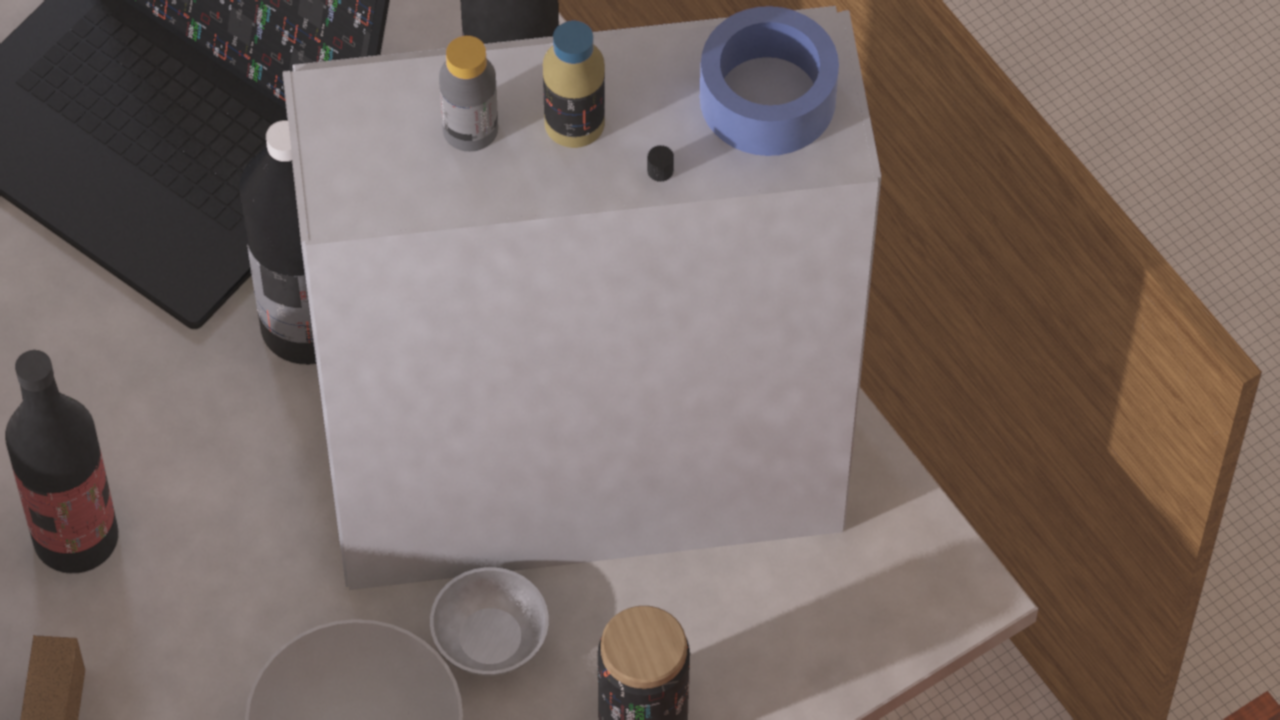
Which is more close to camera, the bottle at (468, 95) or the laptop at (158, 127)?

the bottle

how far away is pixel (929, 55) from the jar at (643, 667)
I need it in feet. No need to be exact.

2 ft

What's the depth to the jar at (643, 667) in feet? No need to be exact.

11 ft

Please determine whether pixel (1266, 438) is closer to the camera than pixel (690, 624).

no

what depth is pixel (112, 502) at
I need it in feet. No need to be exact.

12 ft

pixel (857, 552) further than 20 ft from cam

no

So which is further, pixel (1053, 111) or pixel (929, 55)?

pixel (1053, 111)

